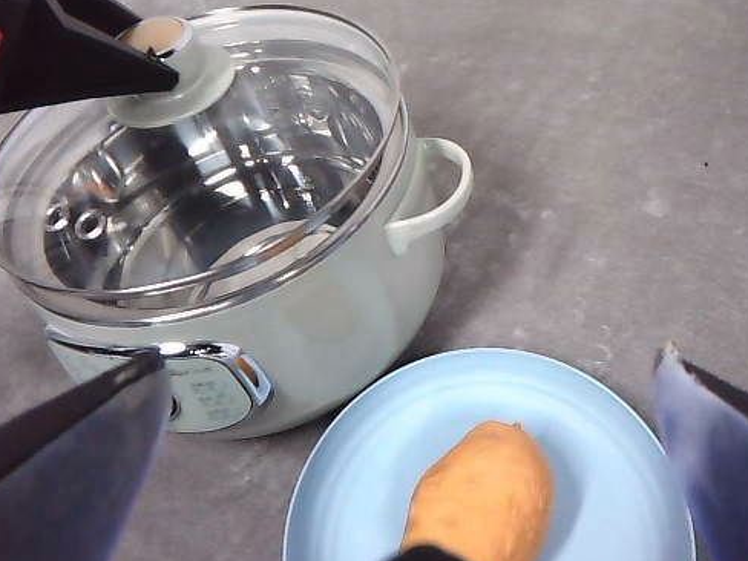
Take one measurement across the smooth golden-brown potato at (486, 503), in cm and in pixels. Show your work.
Physical size ≈ 6.7 cm
Endpoints: (455, 554), (529, 437)
Apparent size = √((529 − 455)² + (554 − 437)²) = 138 px
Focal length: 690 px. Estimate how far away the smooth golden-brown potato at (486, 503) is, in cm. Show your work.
Depth = focal length × physical size ÷ apparent size = 690 × 6.7 ÷ 138 = 33.5 cm
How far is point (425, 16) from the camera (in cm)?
72.4
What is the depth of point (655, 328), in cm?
42.7
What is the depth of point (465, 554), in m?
0.30
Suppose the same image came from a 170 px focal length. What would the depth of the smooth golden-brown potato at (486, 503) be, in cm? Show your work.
Depth = focal length × physical size ÷ apparent size = 170 × 6.7 ÷ 138 = 8.3 cm
